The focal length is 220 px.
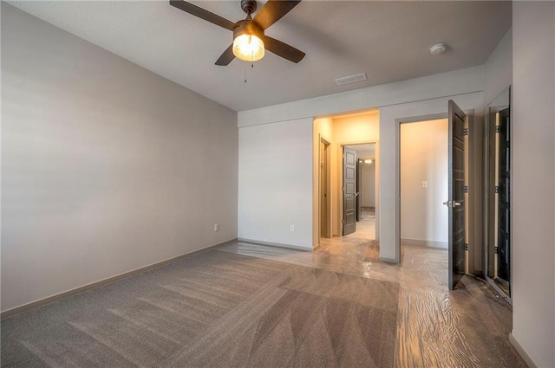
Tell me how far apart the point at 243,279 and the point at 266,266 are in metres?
0.54

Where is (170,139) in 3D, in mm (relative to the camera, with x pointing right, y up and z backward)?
(-1670, 690, -3410)

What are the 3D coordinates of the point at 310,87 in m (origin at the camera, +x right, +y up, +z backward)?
(0.55, 1.59, -3.62)

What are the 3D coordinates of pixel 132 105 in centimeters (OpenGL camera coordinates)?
(-194, 105, -292)

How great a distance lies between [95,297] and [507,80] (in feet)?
16.4

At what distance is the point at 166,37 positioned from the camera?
2.39 metres

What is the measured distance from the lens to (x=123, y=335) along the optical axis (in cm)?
178

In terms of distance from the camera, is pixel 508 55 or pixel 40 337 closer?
pixel 40 337

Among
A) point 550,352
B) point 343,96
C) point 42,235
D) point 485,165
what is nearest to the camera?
point 550,352

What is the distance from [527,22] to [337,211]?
162 inches

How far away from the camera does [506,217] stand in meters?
2.52

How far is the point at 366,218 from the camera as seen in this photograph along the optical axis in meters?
7.99

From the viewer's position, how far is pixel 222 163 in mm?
4441

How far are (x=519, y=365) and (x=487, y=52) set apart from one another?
10.2ft

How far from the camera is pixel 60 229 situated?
2287mm

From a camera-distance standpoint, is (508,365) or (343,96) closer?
(508,365)

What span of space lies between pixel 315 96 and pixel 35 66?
3.59m

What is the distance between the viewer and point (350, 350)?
1596 mm

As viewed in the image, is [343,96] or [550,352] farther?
[343,96]

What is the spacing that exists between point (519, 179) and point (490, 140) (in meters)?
1.60

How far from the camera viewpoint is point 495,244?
2709 mm

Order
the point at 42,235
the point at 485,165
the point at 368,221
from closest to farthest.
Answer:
the point at 42,235, the point at 485,165, the point at 368,221

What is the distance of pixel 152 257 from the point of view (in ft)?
10.4
